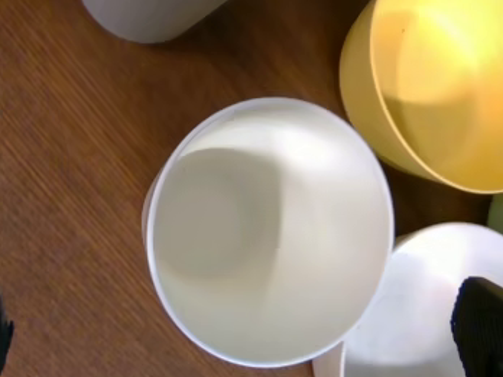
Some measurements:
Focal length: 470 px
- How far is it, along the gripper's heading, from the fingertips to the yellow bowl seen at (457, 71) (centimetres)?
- ~18.9 centimetres.
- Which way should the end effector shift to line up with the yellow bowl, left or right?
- Right.
